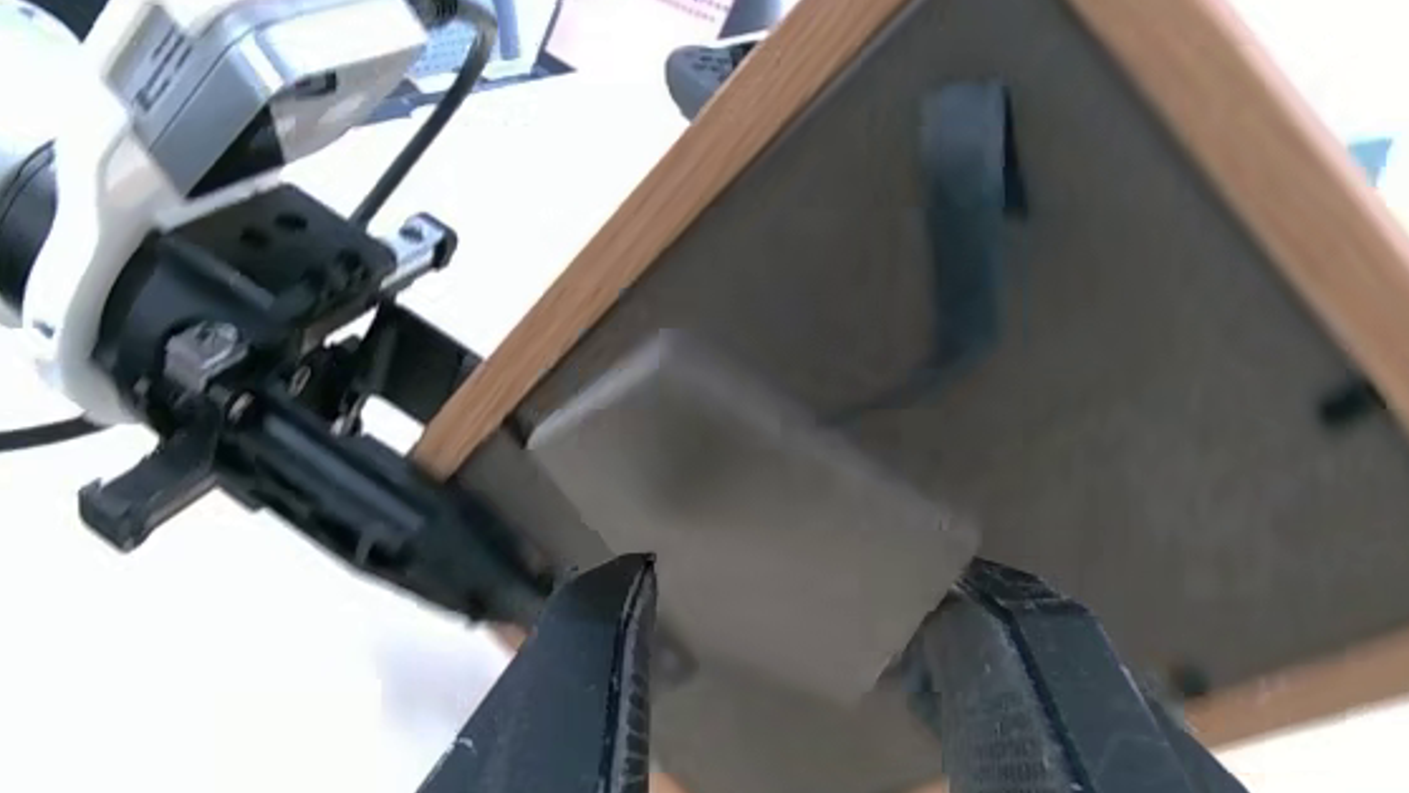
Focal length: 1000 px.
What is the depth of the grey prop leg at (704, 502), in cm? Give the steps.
Physical span ≈ 4.7 cm
Edges: (564, 409), (908, 638)
Span in pixels = √((908 − 564)² + (638 − 409)²) = 413 px
Depth = focal length × physical span / span in pixels = 1000 × 4.7 / 413 = 11.4 cm
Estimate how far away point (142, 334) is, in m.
0.18
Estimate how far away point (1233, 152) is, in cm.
11.0
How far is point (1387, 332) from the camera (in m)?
0.11
